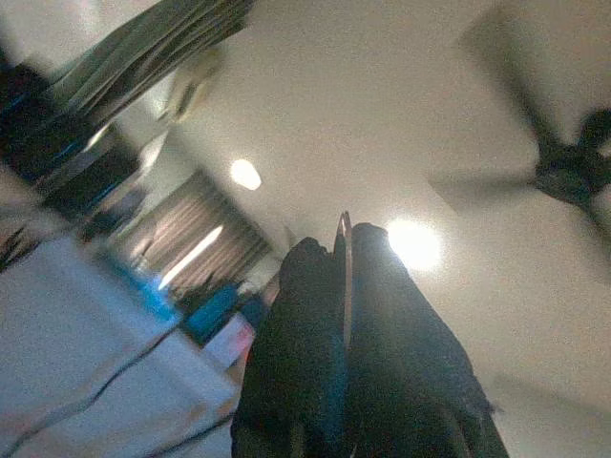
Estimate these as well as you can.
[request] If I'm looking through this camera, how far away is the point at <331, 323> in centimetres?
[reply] 6.6
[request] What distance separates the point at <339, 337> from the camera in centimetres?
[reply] 6.5
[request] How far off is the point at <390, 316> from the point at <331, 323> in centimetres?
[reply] 1.0
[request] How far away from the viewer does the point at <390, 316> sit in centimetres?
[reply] 6.4
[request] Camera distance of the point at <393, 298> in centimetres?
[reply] 6.7
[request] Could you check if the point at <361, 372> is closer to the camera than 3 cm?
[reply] no
